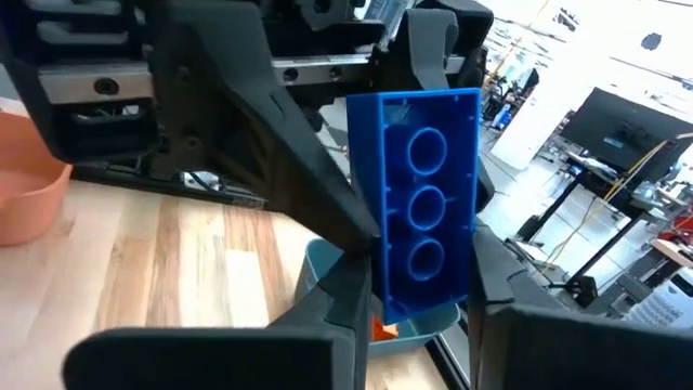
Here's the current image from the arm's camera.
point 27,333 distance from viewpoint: 299 mm
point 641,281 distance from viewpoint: 2402 mm
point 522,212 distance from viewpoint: 3801 mm
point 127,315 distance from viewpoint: 349 mm
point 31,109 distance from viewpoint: 103 mm
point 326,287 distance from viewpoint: 78 mm
